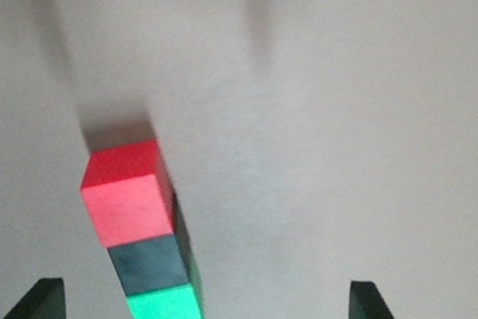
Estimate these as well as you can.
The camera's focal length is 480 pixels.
[request] Determine whether the gripper is lined up with the green cube to a tolerance of 3cm.
[reply] no
[request] remaining fingertip advance to the green cube? Report lengths in centimeters. Round it. Just the number.
[reply] 7
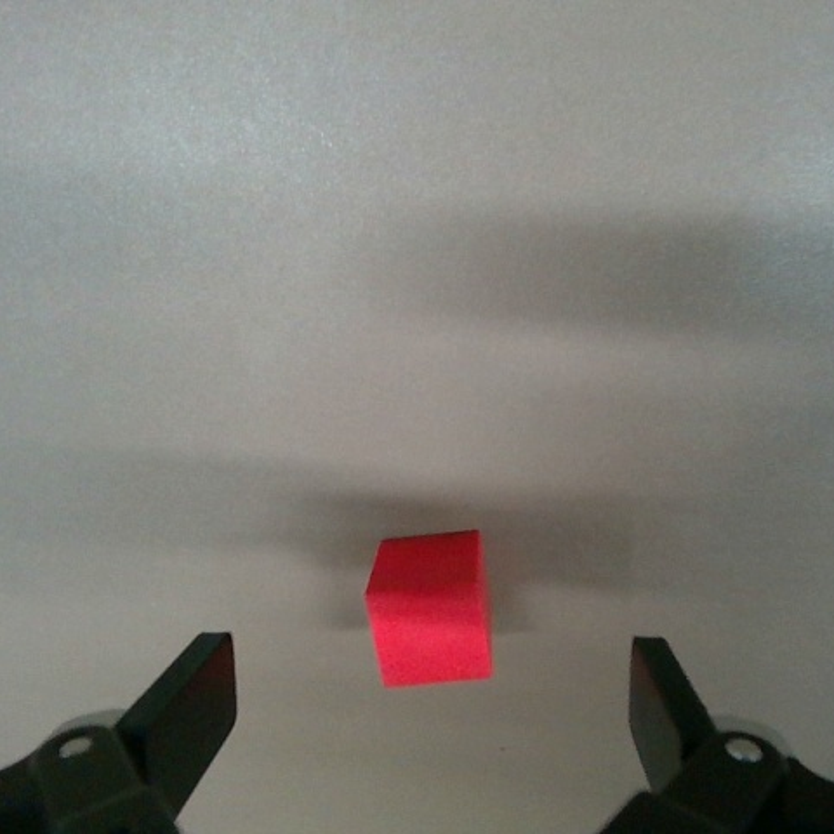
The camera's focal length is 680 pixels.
[request] remaining fingertip advance to the red cube? Report lengths in centimeters. Round it. Just the number.
[reply] 3
